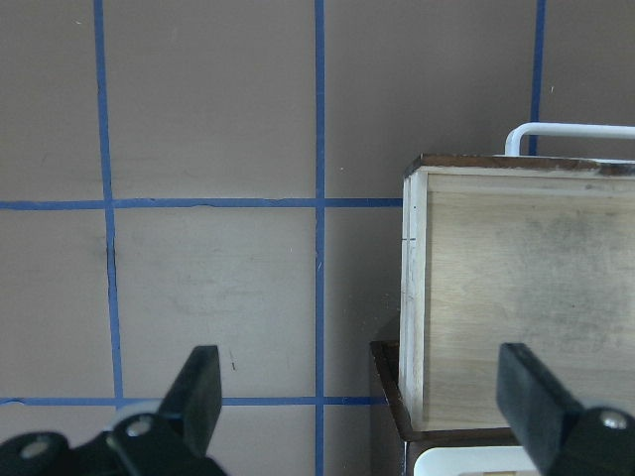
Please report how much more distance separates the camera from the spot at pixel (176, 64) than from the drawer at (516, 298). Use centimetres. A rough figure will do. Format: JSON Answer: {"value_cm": 9}
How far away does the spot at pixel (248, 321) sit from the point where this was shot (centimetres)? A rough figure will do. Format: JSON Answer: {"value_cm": 54}
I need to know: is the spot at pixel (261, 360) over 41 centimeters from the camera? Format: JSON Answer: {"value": true}
